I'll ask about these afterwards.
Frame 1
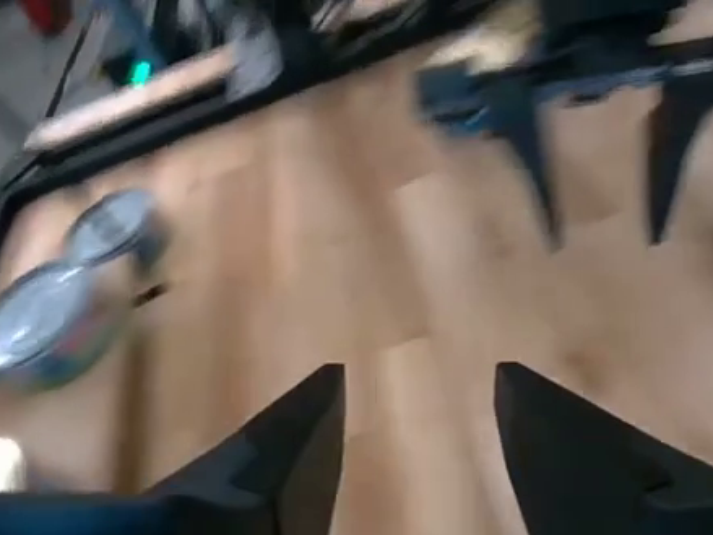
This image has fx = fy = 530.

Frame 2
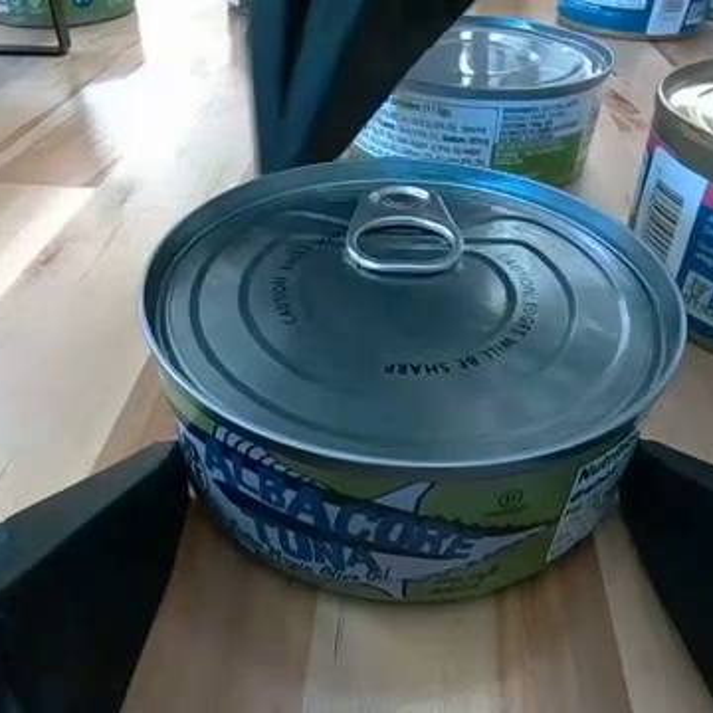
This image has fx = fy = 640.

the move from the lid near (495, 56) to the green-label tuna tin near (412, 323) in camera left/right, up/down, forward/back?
Left: 1.4 in, down: 3.6 in, back: 4.1 in.

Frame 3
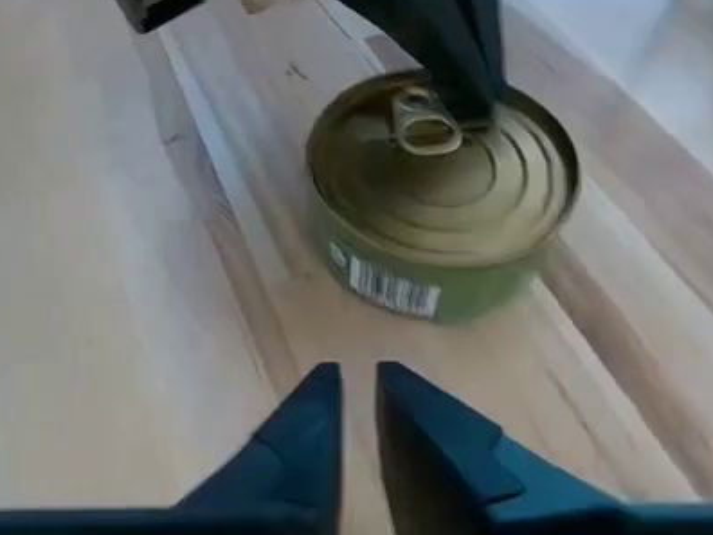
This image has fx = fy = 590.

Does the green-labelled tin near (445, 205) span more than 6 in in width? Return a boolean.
False

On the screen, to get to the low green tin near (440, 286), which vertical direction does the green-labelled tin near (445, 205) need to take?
Down.

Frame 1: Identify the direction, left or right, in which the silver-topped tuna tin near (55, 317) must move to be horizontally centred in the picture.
Right.

